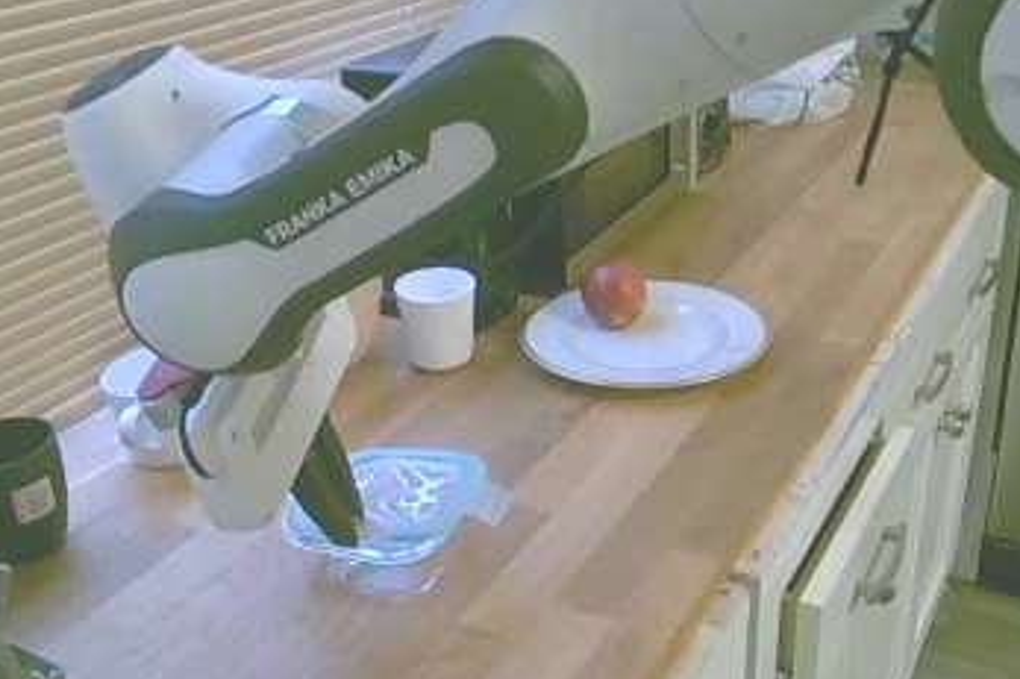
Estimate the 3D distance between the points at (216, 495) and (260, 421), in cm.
5.1
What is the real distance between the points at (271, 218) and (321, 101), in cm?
12.7
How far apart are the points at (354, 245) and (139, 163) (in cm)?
17.7
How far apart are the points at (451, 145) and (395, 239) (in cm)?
5.2
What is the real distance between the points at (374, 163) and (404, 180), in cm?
1.4
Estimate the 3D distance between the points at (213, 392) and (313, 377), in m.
0.095
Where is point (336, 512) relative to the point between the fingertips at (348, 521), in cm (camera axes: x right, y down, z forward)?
-0.5, -0.9, -2.3
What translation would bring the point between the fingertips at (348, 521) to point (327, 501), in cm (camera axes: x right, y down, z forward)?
-1.0, -1.8, -3.2
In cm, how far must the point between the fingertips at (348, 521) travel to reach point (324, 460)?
6.6
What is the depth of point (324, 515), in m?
0.798
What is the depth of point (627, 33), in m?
0.443
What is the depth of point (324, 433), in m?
0.775
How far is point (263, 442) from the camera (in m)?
0.688
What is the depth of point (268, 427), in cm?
69.7
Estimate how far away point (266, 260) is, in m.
0.511
